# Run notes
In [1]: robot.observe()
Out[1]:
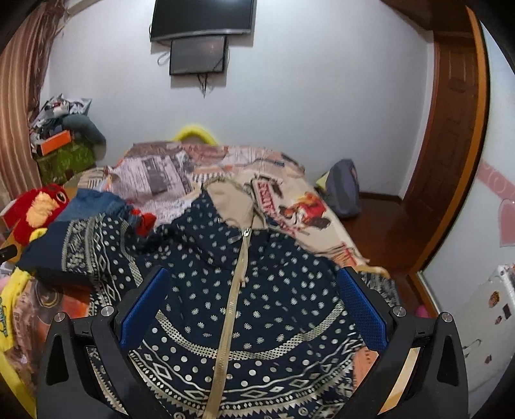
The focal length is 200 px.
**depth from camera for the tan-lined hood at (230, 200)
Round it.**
approx. 46cm

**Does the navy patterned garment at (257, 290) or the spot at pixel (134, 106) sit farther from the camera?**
the spot at pixel (134, 106)

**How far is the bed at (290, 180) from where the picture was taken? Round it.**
approx. 68cm

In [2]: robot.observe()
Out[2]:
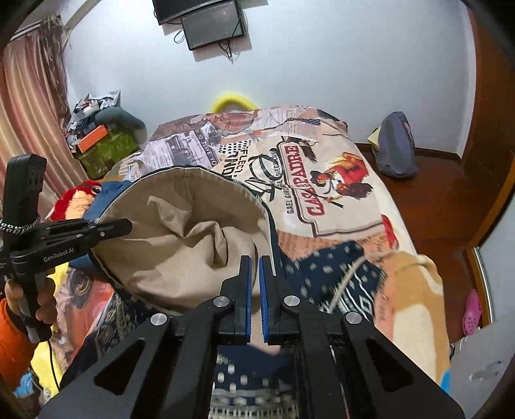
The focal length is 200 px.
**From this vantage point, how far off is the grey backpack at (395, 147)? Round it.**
approx. 101cm

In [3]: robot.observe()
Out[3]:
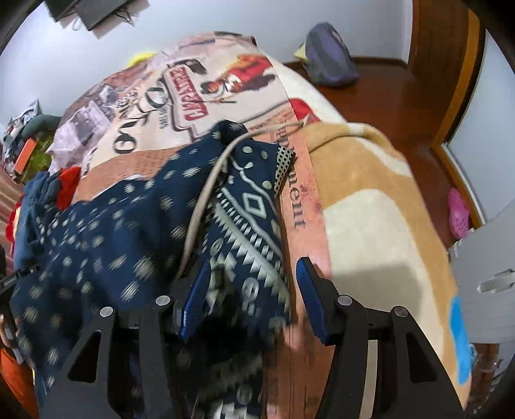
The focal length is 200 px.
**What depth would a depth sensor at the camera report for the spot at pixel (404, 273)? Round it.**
approx. 11cm

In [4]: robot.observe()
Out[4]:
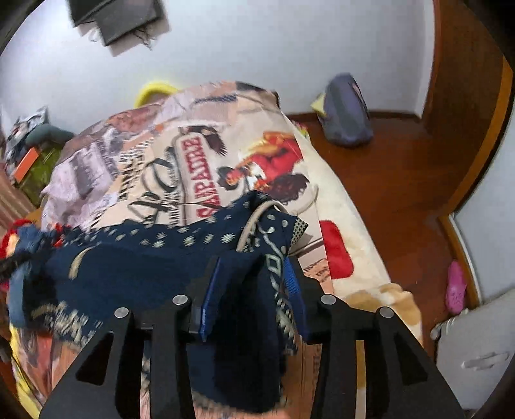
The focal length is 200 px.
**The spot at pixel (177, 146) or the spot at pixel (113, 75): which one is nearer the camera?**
the spot at pixel (177, 146)

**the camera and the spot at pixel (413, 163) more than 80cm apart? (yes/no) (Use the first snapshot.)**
yes

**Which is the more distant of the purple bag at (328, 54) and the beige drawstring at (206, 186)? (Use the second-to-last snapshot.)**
the purple bag

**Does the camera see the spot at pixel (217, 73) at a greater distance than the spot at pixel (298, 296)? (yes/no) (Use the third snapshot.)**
yes

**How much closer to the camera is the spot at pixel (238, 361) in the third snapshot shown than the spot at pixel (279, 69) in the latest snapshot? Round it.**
89cm

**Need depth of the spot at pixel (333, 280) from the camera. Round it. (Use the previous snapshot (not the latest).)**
approx. 12cm

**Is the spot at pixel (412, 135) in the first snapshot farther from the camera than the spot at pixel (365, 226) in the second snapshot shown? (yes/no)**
yes

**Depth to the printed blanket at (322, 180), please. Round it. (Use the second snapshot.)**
approx. 46cm

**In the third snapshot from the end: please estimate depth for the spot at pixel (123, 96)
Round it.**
approx. 126cm

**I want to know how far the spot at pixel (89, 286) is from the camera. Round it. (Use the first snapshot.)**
approx. 24cm

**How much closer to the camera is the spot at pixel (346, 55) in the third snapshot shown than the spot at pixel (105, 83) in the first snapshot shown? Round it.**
17cm

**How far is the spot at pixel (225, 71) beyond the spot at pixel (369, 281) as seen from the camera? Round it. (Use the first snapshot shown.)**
approx. 80cm

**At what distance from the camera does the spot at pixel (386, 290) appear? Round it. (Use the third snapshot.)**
approx. 11cm

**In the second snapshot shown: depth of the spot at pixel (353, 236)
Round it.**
approx. 32cm

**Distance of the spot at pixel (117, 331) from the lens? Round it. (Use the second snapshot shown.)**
approx. 22cm

